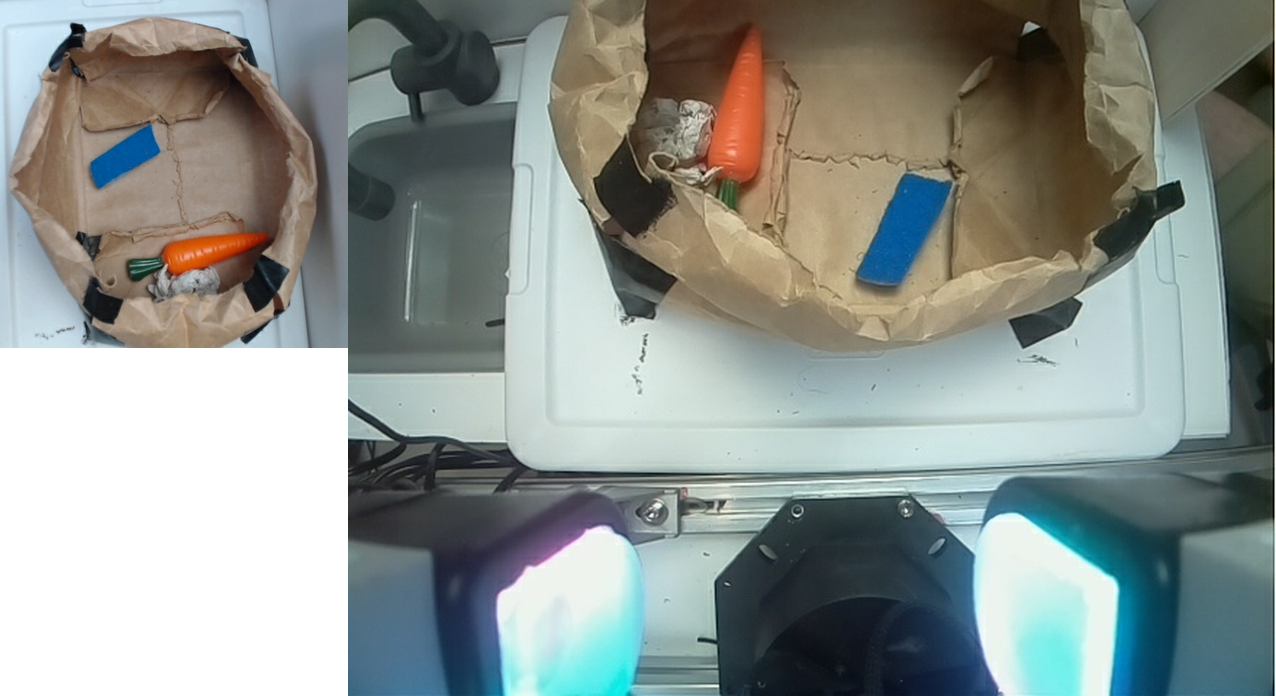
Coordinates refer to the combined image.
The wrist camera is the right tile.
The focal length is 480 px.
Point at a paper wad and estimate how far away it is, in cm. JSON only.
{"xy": [673, 135], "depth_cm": 26.0}
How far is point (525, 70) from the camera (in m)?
0.304
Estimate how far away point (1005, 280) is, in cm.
16.1
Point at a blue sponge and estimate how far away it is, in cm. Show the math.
Position in the image: (905, 229)
Edges: (878, 286), (928, 179)
Size in pixels = √((928 − 878)² + (286 − 179)²) = 118 px
Real size ≈ 6.9 cm
Depth = focal length × real size / size in pixels = 480 × 6.9 / 118 = 28.1 cm
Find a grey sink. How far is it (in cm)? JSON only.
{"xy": [422, 246], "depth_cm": 36.0}
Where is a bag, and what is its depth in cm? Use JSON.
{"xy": [610, 102], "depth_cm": 18.1}
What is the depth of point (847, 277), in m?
0.286
